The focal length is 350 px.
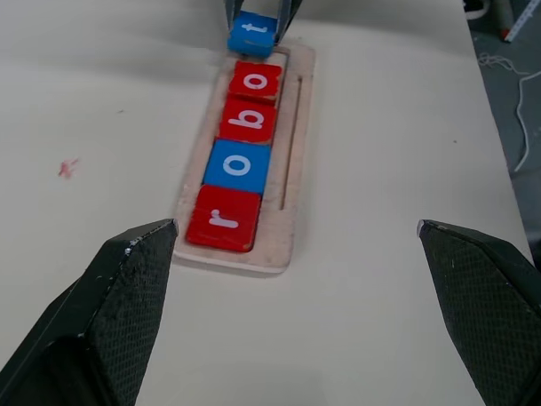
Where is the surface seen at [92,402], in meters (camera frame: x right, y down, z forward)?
(-0.031, 0.035, 0.060)

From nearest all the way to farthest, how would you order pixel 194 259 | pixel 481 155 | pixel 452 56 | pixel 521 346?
1. pixel 521 346
2. pixel 194 259
3. pixel 481 155
4. pixel 452 56

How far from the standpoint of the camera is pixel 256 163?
0.186 metres

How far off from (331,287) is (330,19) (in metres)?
0.212

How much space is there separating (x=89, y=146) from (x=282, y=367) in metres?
0.150

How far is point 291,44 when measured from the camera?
0.248 meters

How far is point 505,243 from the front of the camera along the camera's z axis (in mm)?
76

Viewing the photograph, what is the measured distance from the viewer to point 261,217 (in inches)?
6.83

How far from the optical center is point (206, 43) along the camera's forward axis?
0.792ft

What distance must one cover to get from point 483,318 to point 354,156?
0.466 ft

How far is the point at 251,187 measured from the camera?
177mm

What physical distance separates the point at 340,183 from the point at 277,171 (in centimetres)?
3.6

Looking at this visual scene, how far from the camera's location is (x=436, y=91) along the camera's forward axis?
242 mm

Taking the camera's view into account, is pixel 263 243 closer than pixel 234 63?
Yes

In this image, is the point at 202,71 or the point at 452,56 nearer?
the point at 202,71

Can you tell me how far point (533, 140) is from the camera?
1.124 metres

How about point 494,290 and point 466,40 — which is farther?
point 466,40

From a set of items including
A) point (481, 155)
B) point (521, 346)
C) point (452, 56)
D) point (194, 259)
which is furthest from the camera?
point (452, 56)

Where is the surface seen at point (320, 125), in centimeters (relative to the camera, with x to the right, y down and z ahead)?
(3.0, -4.7, 21.5)

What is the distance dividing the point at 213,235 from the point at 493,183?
0.541 ft

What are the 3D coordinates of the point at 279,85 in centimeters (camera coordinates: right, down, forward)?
(0.6, -7.3, 21.9)

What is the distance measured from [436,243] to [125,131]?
17.0cm

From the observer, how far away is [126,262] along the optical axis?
68 millimetres
